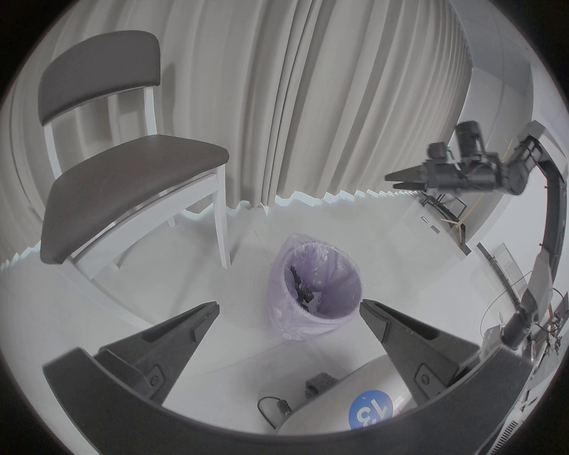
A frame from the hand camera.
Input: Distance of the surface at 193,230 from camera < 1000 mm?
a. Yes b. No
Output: a
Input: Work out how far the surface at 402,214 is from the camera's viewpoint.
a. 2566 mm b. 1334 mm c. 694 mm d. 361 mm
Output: b
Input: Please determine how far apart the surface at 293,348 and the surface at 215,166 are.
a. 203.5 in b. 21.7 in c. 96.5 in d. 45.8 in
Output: b
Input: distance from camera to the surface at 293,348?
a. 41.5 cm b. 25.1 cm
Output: a
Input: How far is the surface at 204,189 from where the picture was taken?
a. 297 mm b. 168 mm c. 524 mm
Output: a
